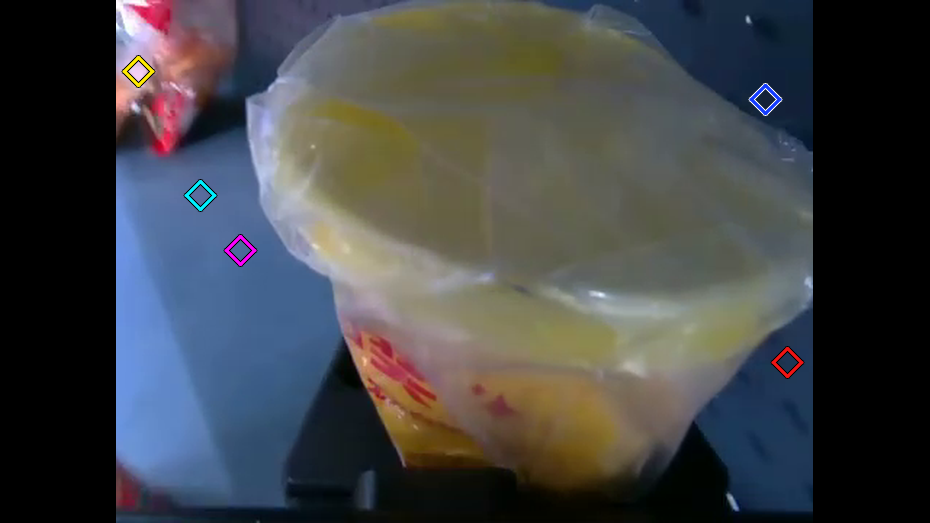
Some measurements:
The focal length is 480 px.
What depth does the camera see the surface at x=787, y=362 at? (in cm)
19 centimetres.
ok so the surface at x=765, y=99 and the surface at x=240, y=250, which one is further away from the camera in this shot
The surface at x=240, y=250.
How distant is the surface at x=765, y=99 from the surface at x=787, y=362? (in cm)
10 centimetres.
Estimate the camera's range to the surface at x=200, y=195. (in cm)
44 centimetres.
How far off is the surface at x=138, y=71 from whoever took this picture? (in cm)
44 centimetres.
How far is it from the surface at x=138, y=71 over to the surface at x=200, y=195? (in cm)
14 centimetres.
